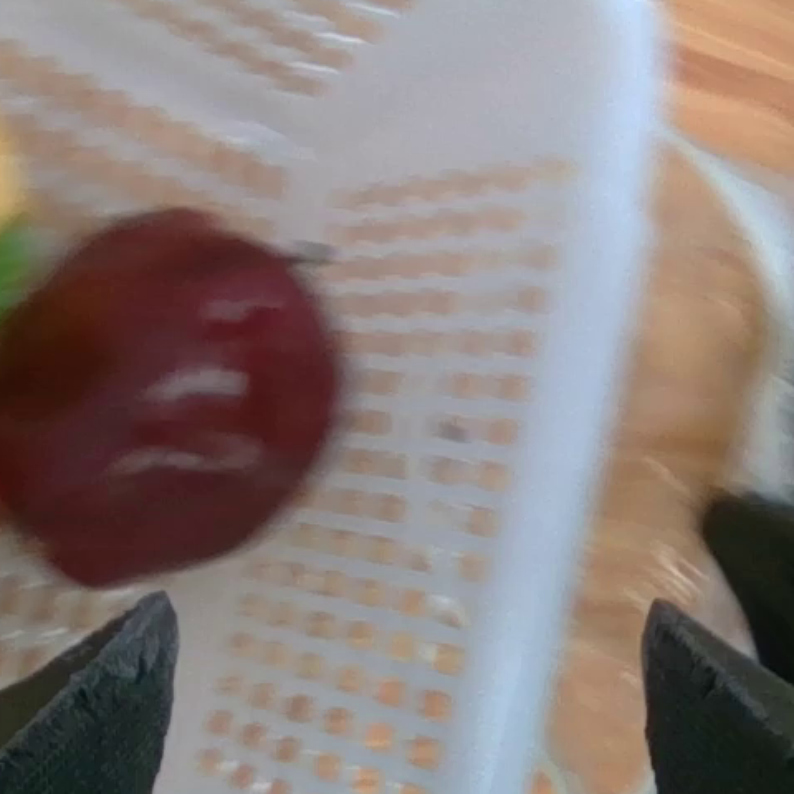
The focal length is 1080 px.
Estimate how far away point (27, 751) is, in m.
0.09
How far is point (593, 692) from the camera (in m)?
0.37
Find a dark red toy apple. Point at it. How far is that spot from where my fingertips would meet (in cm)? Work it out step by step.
Where the fingertips would meet: at (408, 619), depth ≈ 14.9 cm
Dark red toy apple: at (148, 396), depth ≈ 22.0 cm
Forward = object depth − fingertip depth = 22.0 − 14.9 = 7.1 cm
Right of the fingertips ≈ -5.4 cm
Down from the fingertips ≈ -3.6 cm
Distance = √(forward² + right² + down²) = √(7.1² + (-5.4)² + (-3.6)²) = 9.6 cm
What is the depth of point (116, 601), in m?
0.28
